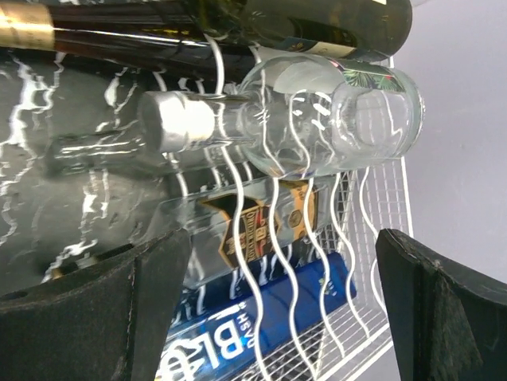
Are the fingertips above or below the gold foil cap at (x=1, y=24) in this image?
below

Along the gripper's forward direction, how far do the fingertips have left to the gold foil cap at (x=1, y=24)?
146mm

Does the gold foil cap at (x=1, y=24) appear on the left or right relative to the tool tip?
left

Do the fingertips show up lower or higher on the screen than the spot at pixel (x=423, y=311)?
higher

